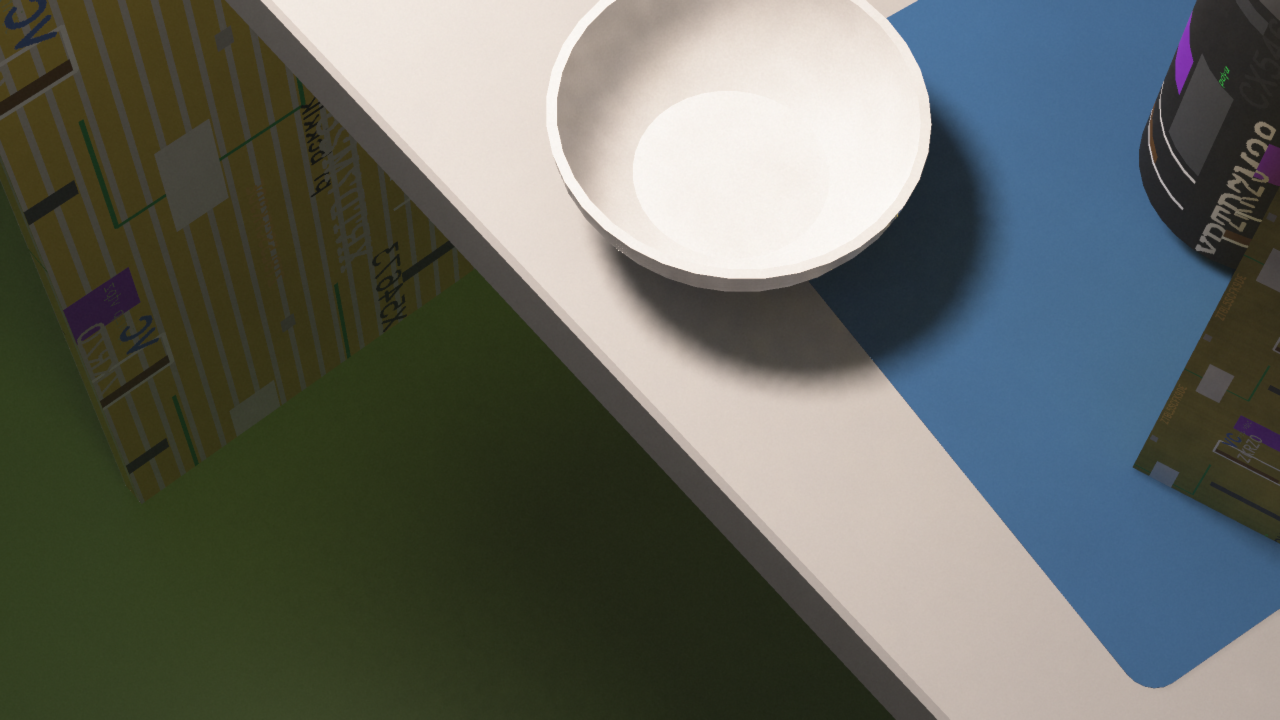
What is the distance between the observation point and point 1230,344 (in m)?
0.567

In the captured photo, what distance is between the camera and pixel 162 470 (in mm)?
1594

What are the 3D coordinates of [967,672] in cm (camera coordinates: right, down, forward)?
(8.8, 8.4, 61.2)

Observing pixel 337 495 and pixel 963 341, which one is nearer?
pixel 963 341

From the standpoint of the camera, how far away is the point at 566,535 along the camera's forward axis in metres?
1.608

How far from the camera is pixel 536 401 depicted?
1.655 metres

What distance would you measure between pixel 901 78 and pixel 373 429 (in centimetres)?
102.3

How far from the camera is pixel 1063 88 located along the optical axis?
0.700 meters

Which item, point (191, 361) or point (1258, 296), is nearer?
point (1258, 296)

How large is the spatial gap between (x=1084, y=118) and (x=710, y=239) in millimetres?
124

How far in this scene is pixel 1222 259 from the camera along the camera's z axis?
2.178ft

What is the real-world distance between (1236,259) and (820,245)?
120 millimetres

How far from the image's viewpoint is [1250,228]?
2.119ft

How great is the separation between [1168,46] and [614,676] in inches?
36.44

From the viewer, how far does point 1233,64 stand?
0.601 meters

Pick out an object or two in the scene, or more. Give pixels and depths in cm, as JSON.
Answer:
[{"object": "bowl", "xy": [738, 134], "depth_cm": 68.4}]

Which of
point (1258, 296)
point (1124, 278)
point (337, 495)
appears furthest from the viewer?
point (337, 495)

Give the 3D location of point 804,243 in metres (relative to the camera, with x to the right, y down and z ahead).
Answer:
(0.048, -0.034, 0.665)
